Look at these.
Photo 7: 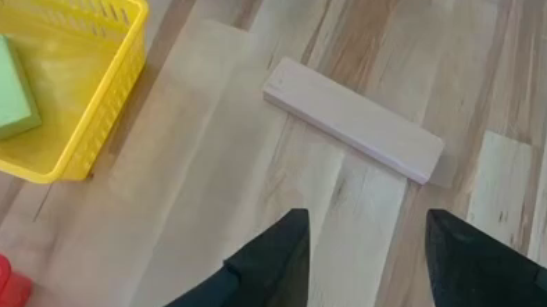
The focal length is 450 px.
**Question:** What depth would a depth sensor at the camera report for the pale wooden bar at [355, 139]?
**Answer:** 29.0 cm

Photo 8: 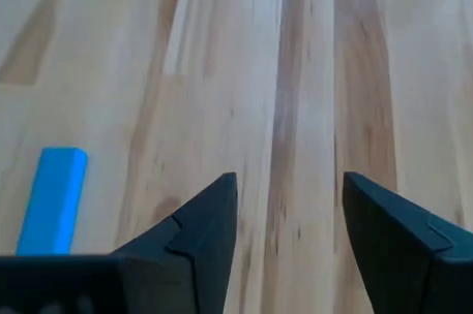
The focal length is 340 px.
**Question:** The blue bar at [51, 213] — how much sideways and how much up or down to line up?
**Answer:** Left: 13.8 cm and down: 6.3 cm

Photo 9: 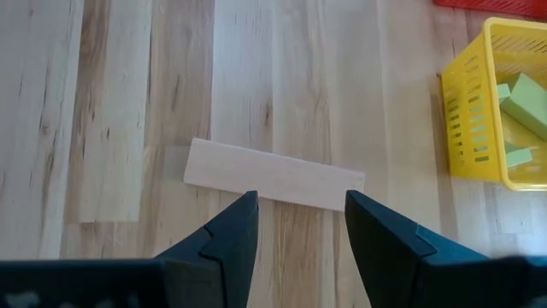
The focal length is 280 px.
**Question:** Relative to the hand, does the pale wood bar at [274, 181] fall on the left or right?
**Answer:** Left

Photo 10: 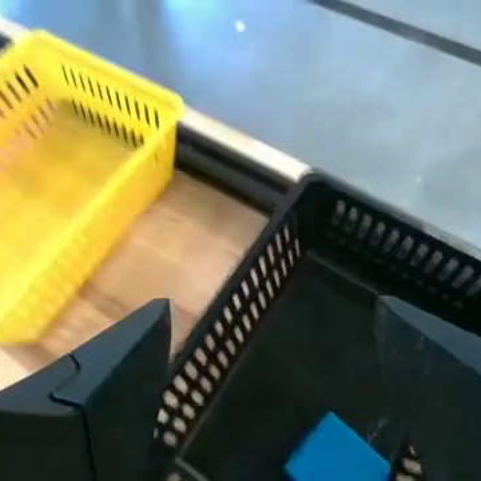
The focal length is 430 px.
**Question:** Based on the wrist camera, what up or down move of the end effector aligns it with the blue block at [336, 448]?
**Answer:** Down: 7.9 cm

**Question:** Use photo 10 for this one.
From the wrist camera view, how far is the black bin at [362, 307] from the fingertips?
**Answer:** 12.7 cm

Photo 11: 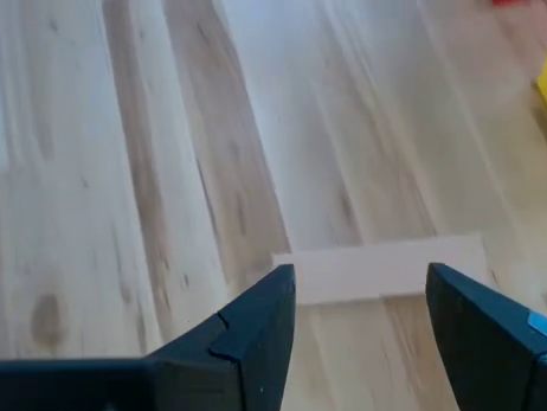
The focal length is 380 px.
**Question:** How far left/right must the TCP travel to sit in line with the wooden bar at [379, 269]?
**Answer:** Right: 2.0 cm

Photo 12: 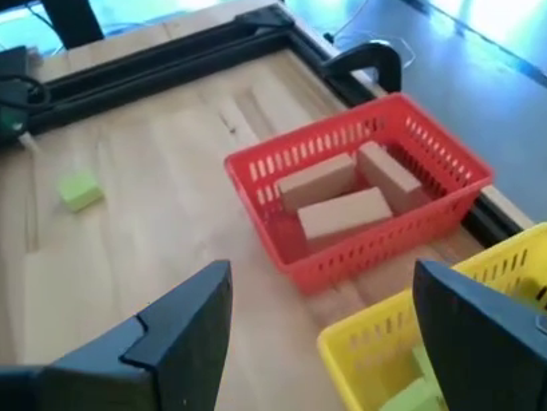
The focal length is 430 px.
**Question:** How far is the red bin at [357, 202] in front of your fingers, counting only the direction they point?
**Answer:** 18.9 cm

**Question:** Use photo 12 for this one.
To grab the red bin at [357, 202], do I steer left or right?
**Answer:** Right

